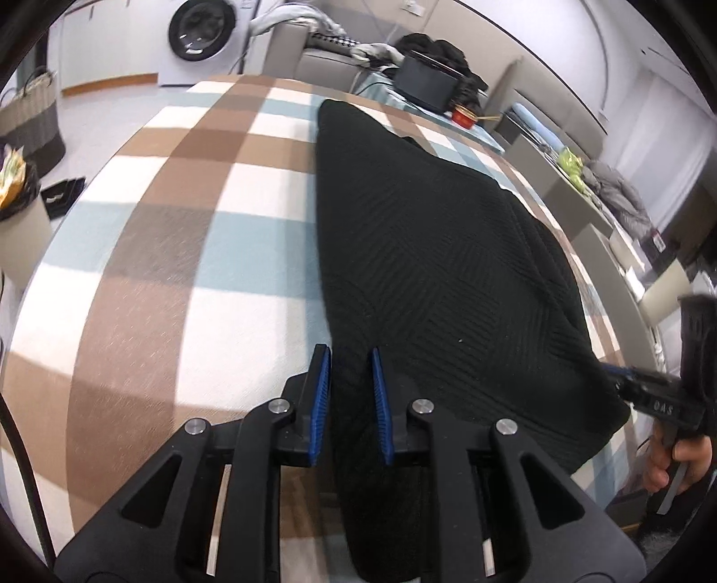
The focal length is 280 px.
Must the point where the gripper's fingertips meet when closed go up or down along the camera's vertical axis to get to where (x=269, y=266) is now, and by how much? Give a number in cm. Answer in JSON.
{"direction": "up", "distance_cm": 4.8}

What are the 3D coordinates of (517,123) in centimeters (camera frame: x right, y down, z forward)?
(170.6, -166.0, 207.7)

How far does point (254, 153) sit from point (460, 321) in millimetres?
222

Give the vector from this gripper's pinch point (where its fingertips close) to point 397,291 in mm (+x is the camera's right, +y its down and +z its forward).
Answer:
(26, -33, 21)

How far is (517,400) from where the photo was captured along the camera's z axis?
0.15m

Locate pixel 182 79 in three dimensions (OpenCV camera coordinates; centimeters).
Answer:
(-124.2, -153.9, 133.0)

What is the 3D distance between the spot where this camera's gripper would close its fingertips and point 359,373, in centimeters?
1.4

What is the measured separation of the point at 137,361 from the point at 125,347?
11 millimetres

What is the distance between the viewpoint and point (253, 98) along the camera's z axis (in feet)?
0.99

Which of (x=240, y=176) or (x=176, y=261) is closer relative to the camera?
(x=176, y=261)

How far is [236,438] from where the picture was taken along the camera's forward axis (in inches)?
2.55

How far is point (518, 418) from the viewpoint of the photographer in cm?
14.2

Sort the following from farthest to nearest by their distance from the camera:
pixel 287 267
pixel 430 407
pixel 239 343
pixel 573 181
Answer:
pixel 573 181, pixel 287 267, pixel 239 343, pixel 430 407

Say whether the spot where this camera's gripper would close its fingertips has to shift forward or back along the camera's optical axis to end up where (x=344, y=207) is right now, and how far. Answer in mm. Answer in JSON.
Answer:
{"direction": "forward", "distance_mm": 45}

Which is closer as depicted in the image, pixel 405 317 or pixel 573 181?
pixel 405 317

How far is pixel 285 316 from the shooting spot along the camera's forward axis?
14.8 centimetres

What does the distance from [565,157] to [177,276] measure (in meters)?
1.43

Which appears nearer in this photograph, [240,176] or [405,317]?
[405,317]

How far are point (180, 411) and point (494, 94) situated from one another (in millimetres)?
3244

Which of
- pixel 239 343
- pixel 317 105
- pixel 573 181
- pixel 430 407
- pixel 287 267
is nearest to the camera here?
pixel 430 407

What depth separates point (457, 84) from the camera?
93.3 cm

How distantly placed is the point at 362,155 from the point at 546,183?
0.92 meters

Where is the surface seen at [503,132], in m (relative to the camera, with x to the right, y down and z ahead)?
(1.567, -1.575, 2.196)

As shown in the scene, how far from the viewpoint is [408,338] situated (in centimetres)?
13.9

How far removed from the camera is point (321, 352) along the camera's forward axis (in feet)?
0.37

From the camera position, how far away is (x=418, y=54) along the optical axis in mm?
863

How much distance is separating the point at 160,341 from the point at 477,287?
199mm
